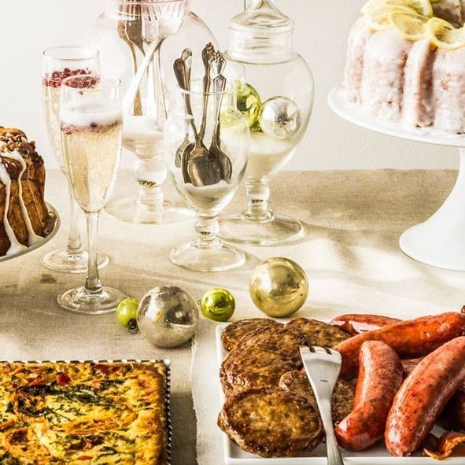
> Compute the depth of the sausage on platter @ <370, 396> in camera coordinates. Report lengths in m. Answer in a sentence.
It's about 1.31 metres away.
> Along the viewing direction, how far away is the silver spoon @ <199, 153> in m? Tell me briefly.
Roughly 1.68 metres.
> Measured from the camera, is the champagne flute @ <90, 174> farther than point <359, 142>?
No.
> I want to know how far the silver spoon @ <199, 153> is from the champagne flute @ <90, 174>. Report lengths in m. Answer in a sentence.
It comes to 0.15 metres.
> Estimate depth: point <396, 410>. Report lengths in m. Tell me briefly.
Approximately 1.30 metres.
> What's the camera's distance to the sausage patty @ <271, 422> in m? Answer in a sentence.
I'd estimate 1.30 metres.
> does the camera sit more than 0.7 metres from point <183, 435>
Yes.
